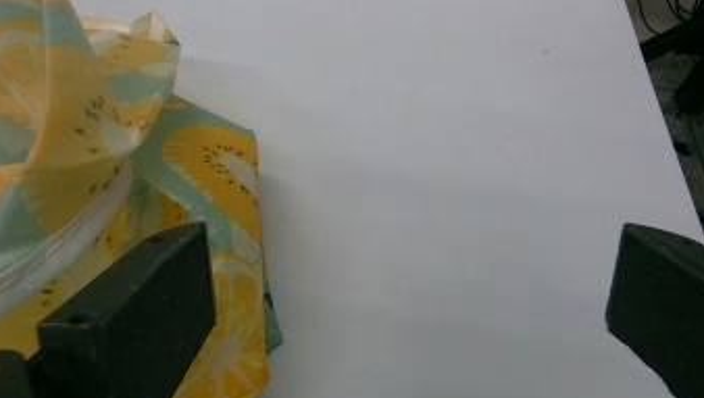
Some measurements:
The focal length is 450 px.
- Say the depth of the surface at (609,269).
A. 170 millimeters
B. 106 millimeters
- A.
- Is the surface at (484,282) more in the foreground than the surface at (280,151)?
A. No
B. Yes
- B.
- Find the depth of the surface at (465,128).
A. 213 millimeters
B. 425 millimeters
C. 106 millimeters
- A.
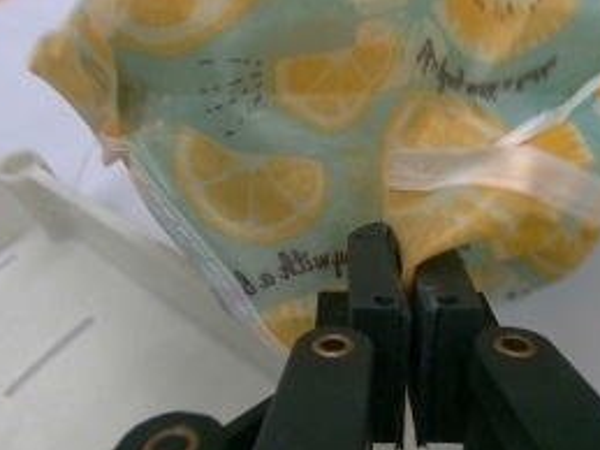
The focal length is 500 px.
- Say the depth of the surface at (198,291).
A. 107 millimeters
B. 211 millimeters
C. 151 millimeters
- C.
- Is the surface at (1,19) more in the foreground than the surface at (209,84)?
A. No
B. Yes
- A.
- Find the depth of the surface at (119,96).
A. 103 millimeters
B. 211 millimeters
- A.
